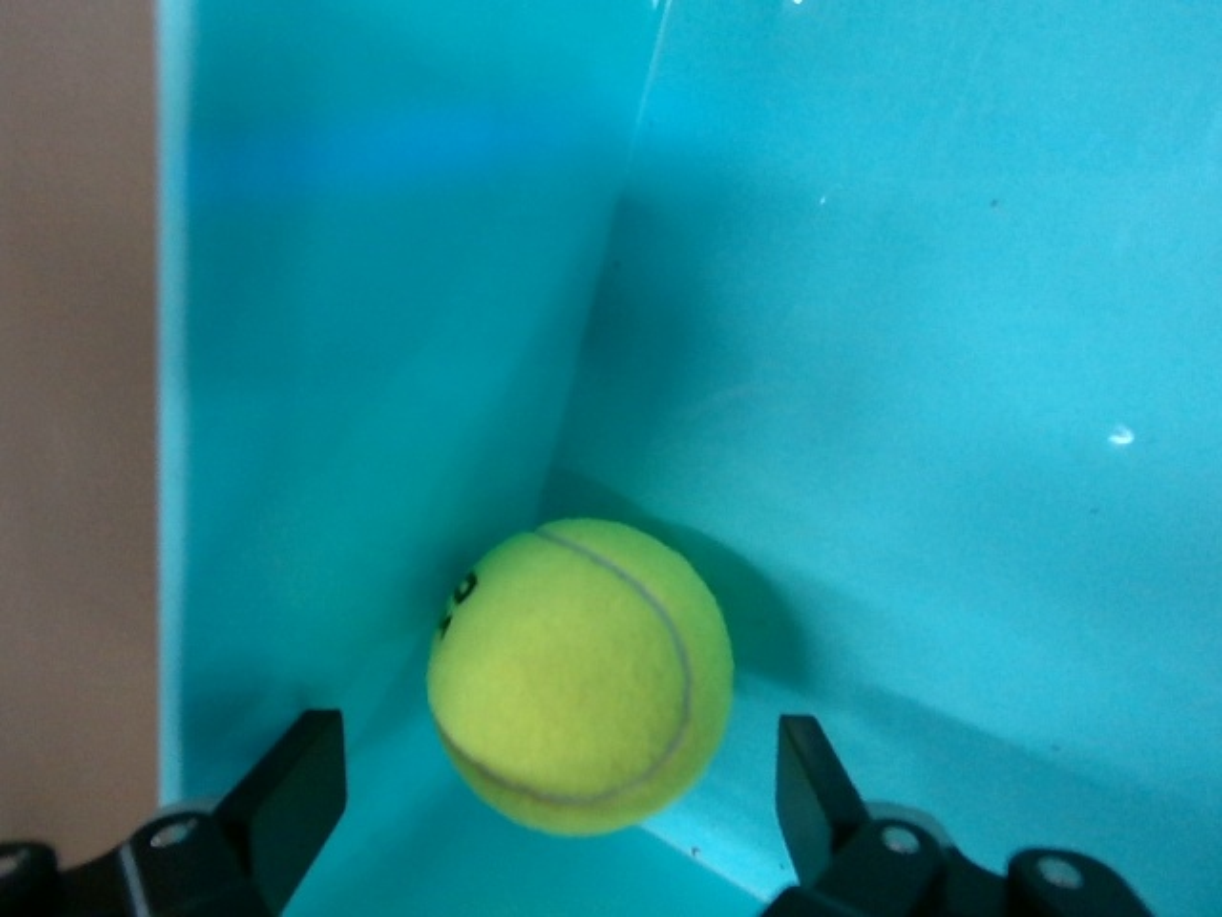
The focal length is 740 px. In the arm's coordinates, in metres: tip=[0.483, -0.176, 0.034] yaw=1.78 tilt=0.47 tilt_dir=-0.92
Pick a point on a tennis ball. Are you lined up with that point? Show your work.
Tennis ball: pixel (583, 667)
Where the gripper would land: (567, 730)
Offset right in the picture ≈ 0.009 m
Offset up in the picture ≈ 0.023 m
Picture right, in the arm's axes = (cos(yaw), sin(yaw)) = (cos(1.78), sin(1.78)) = (-0.208, 0.978)
Picture up, in the arm's axes = (-sin(yaw), cos(yaw)) = (-0.978, -0.208)
Move = offset right × picture right + offset up × picture up = 0.009 × (-0.208, 0.978) + 0.023 × (-0.978, -0.208) = (-0.024, 0.004) m
Target = tip + move = (0.483, -0.176) + (-0.024, 0.004) = (0.459, -0.172) m
Distance to move = √((-0.024)² + 0.004²) = 0.024 m
Lined up (within 0.02 m)? 0.024 ≥ 0.02, so no
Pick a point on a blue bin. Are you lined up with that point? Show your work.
Blue bin: pixel (829, 295)
Where the gripper would land: (567, 730)
Offset right in the picture ≈ 0.044 m
Offset up in the picture ≈ 0.092 m
Picture right, in the arm's axes = (cos(yaw), sin(yaw)) = (cos(1.78), sin(1.78)) = (-0.208, 0.978)
Picture up, in the arm's axes = (-sin(yaw), cos(yaw)) = (-0.978, -0.208)
Move = offset right × picture right + offset up × picture up = 0.044 × (-0.208, 0.978) + 0.092 × (-0.978, -0.208) = (-0.099, 0.024) m
Target = tip + move = (0.483, -0.176) + (-0.099, 0.024) = (0.384, -0.152) m
Distance to move = √((-0.099)² + 0.024²) = 0.102 m
Lined up (within 0.02 m)? 0.102 ≥ 0.02, so no
